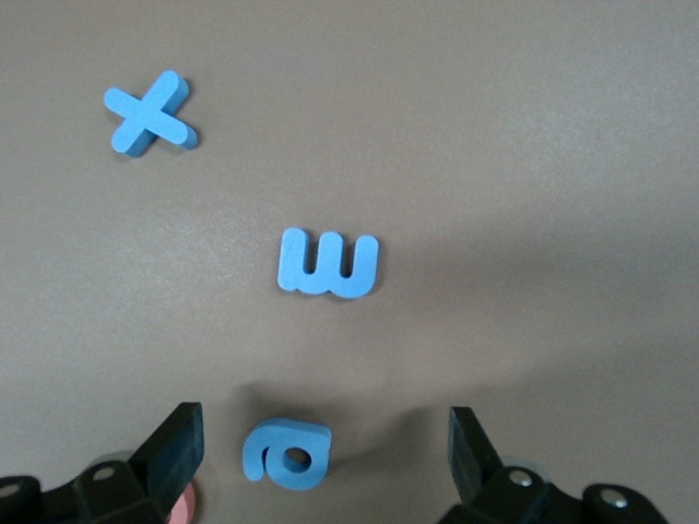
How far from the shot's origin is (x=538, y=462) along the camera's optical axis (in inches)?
6.45

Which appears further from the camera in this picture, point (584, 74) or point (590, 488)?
point (584, 74)

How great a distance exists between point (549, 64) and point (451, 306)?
0.100 metres

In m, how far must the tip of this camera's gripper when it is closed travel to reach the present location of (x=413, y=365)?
0.041

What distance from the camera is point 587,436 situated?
0.163 m

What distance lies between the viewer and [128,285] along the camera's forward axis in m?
0.173

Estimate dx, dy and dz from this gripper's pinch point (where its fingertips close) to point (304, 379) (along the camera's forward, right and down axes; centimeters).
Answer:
(0.5, -0.9, -1.7)

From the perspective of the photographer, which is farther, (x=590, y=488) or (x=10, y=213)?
(x=10, y=213)

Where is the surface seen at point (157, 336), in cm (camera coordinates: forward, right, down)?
(17.2, -8.0, 2.9)

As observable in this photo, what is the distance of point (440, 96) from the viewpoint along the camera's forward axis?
0.539ft

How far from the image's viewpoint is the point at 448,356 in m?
0.165

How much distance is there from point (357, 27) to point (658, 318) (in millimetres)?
162

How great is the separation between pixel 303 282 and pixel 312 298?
0.43 inches

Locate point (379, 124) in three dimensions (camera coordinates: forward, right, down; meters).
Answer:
(0.166, 0.010, -0.056)

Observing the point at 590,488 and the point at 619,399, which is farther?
the point at 619,399

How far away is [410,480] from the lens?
0.167m

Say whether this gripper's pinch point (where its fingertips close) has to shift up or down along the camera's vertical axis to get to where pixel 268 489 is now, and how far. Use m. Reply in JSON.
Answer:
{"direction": "down", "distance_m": 0.028}

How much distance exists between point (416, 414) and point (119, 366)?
12.3 centimetres

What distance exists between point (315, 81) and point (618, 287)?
0.143 meters

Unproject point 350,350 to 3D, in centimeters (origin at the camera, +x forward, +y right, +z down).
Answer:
(16.8, -0.1, 3.3)

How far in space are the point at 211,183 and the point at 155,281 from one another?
0.150 feet

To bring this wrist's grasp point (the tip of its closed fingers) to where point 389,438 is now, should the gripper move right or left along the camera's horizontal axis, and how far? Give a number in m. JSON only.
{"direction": "right", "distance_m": 0.025}

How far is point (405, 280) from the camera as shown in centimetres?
16.6

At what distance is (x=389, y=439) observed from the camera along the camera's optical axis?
0.548 ft

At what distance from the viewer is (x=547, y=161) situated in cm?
16.2
